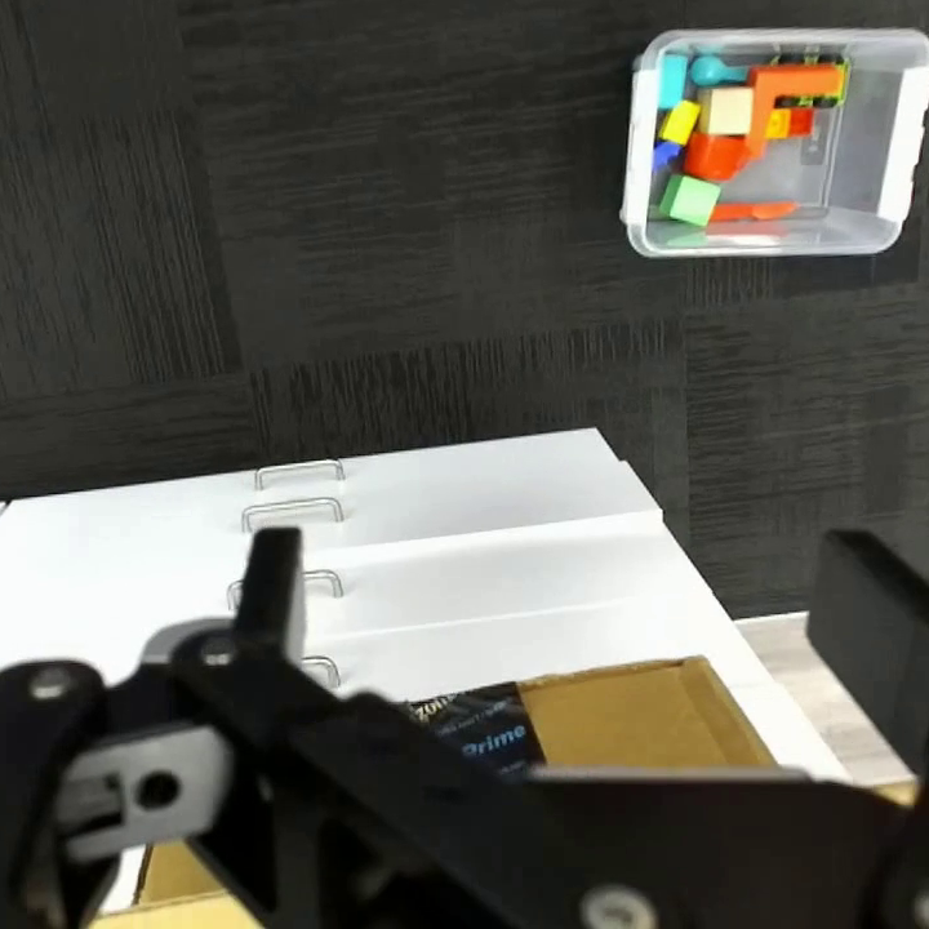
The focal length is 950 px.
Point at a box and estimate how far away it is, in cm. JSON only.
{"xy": [839, 169], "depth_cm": 124.0}
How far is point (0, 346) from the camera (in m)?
1.289
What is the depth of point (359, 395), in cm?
134.1
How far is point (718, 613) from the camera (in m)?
0.814
